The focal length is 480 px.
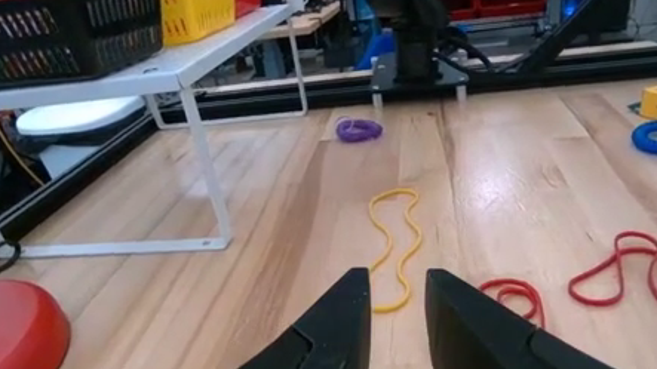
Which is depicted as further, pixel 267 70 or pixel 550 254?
pixel 267 70

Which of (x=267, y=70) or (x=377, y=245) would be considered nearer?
(x=377, y=245)

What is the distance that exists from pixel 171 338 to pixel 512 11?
399.7 cm

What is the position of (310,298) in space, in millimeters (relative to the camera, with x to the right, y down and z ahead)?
(-11, 73, 304)

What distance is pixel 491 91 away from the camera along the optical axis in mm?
613

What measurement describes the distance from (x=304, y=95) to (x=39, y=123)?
1.512m

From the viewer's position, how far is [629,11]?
3.345m

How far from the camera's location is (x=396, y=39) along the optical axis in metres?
0.612

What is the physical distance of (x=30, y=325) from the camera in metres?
0.285

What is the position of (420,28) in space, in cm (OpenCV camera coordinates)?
(11.4, -19.1, 59.7)

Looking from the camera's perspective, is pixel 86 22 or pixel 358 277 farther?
pixel 86 22

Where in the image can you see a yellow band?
(393, 242)

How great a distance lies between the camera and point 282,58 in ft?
7.557

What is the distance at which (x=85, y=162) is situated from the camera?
556 mm

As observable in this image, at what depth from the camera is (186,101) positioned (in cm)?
32.8

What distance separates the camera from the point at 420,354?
0.246 metres

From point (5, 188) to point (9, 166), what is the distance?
137mm

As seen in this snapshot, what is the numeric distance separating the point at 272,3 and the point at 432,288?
201.7 centimetres
